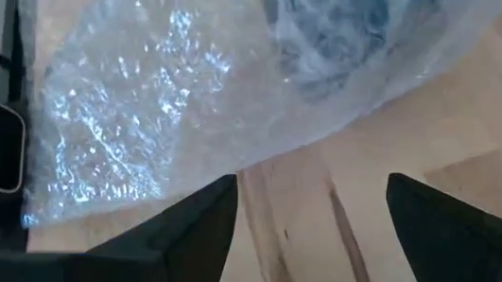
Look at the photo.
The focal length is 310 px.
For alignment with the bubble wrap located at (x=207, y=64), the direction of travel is left.
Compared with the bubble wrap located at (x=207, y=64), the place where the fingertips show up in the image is lower.
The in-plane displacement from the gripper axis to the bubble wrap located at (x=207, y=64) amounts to 5.4 cm to the left and 3.4 cm up.
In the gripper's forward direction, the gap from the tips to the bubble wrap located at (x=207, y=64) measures 7.0 cm.
